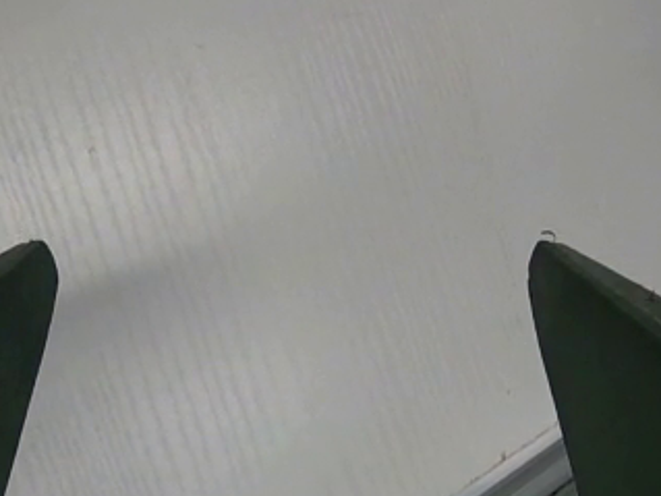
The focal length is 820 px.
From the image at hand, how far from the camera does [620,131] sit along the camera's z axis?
34.2 centimetres

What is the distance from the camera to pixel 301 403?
0.862ft

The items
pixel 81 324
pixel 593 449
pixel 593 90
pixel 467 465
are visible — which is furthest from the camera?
pixel 593 90

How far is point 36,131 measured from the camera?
217 mm

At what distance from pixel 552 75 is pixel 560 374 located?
20.8 centimetres

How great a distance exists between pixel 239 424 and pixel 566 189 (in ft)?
0.53

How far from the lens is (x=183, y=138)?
0.24 meters

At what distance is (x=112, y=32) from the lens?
0.23 m

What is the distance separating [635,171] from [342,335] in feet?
0.52

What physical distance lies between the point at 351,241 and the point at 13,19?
0.12 metres

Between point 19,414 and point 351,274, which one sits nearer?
point 19,414

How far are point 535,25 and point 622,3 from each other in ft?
0.18

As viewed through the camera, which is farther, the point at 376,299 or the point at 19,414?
the point at 376,299

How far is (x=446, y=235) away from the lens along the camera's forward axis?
0.960ft

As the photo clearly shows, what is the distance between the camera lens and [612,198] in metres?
0.34

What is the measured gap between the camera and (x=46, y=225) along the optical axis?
0.719 ft

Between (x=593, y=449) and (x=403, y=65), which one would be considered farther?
(x=403, y=65)

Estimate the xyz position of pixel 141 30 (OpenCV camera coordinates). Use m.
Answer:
(-0.055, -0.064, 0.231)

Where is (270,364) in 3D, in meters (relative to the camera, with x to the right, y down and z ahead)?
(-0.019, 0.035, 0.257)

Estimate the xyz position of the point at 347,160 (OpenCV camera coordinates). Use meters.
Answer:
(0.005, -0.029, 0.270)

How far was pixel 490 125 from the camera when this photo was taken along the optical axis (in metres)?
0.30

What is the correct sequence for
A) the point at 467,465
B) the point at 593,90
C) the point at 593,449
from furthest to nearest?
the point at 593,90, the point at 467,465, the point at 593,449
